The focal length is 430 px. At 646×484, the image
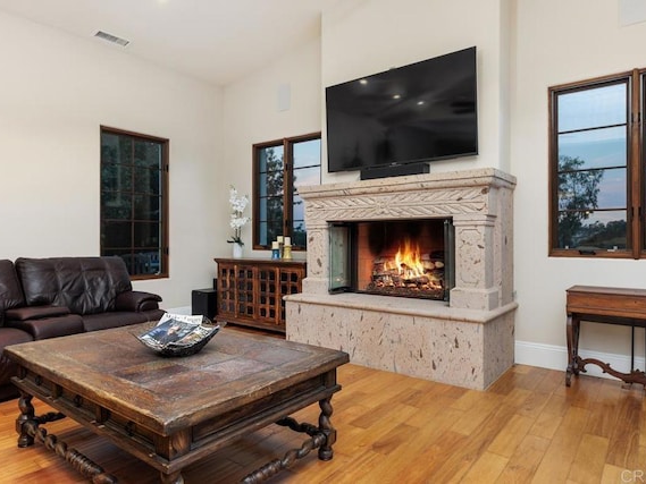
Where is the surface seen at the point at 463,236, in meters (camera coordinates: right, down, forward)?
(1.16, -0.05, 3.60)

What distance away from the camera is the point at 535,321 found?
12.9 feet

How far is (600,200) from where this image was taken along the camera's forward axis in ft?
12.1

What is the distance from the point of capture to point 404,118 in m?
4.14

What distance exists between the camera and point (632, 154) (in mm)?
3490

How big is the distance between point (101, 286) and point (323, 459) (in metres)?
3.06

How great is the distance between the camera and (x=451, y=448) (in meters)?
2.42

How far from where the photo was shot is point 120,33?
480cm

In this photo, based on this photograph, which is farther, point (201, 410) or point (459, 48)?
point (459, 48)

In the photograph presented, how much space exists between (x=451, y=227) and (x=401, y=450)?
1.99 metres

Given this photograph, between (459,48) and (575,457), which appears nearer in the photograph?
(575,457)

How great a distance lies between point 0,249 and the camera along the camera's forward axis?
13.8ft

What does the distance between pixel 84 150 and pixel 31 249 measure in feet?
4.05

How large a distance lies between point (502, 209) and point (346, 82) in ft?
6.84

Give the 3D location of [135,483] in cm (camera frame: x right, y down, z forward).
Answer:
(-89, 115, 205)

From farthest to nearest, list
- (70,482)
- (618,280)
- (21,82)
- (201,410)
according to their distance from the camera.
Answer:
(21,82) → (618,280) → (70,482) → (201,410)

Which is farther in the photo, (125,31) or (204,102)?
(204,102)

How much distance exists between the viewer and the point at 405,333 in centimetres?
367

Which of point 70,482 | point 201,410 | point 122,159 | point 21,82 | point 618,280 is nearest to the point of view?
point 201,410

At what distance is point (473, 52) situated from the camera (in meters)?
3.71

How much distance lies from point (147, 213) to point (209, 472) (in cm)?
409

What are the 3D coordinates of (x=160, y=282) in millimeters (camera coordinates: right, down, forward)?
(-2110, 530, 5598)

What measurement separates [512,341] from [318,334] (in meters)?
1.79
